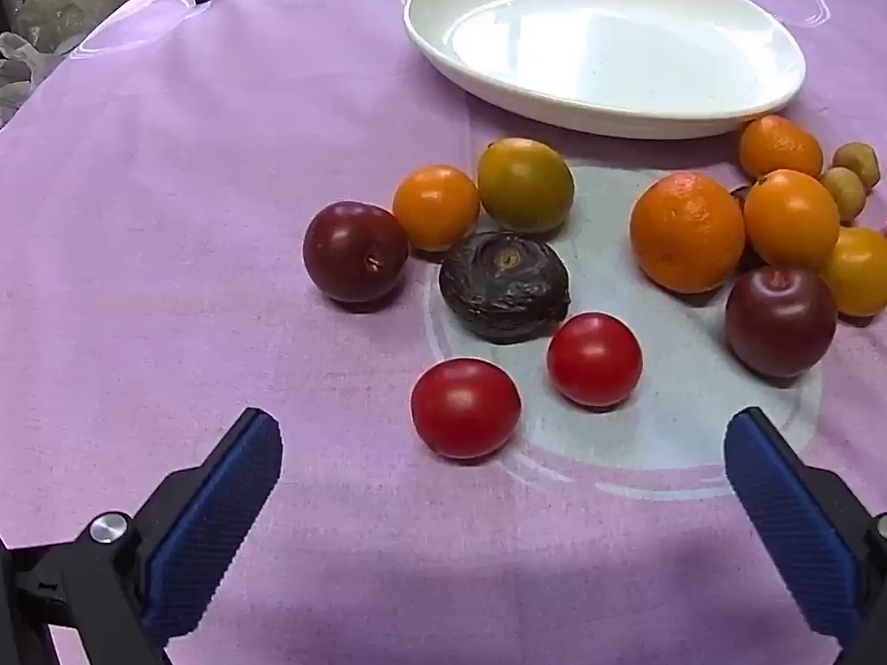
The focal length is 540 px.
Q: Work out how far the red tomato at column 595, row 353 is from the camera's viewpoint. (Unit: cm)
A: 16.4 centimeters
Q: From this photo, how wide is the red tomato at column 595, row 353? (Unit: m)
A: 0.031 meters
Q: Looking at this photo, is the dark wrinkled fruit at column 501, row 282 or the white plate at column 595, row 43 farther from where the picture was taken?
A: the white plate
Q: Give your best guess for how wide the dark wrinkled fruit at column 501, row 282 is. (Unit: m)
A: 0.045 meters
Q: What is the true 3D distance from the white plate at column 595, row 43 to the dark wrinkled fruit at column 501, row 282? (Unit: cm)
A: 22.1 centimeters
